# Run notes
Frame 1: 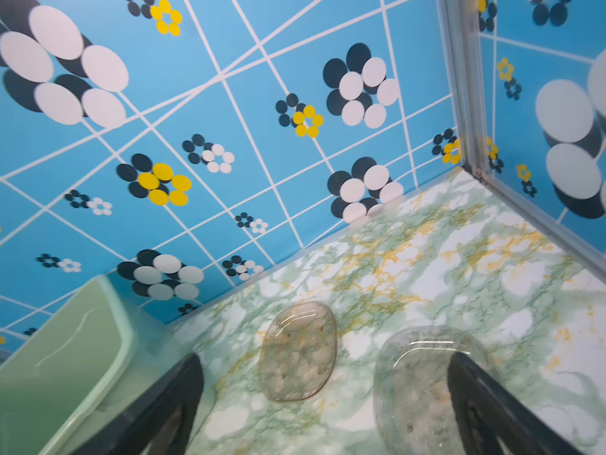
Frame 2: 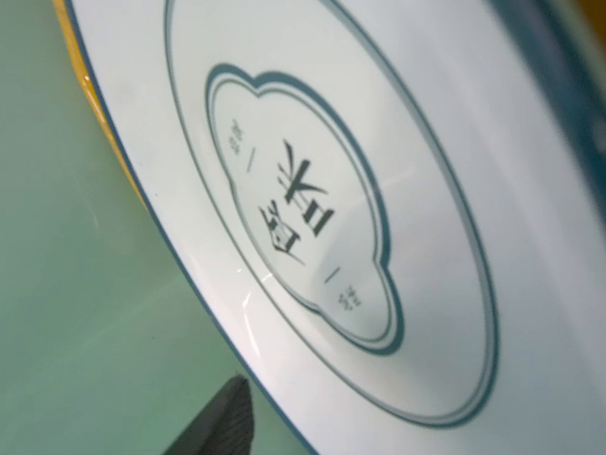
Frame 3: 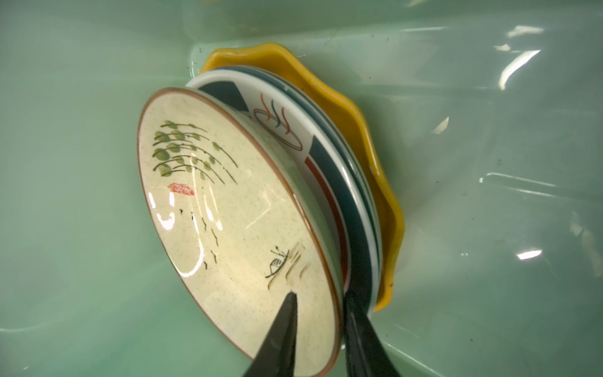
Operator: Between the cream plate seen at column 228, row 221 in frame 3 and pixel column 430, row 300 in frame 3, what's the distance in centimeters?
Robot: It comes to 13.9 cm.
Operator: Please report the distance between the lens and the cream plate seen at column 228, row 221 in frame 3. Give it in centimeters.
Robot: It's about 14.5 cm away.
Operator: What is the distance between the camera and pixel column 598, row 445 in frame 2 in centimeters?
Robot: About 5.8 cm from the camera.
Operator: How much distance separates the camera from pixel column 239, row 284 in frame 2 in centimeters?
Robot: Approximately 14.1 cm.
